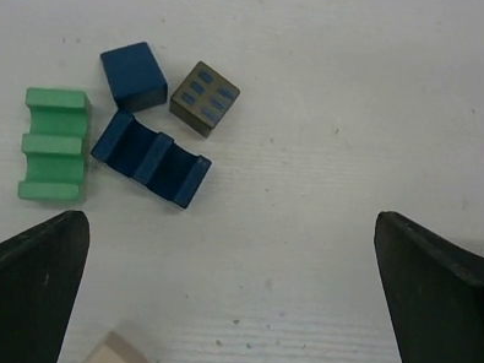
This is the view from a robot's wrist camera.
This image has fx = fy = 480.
Going left to right through the image, is the light green stepped block at pixel <55, 141> the first of the blue notched block at pixel <137, 151> and the light green stepped block at pixel <55, 141> you would count? -> yes
For an observer opposite the camera and looking at it, does the light green stepped block at pixel <55, 141> appear to the left of the blue notched block at pixel <137, 151>? -> no
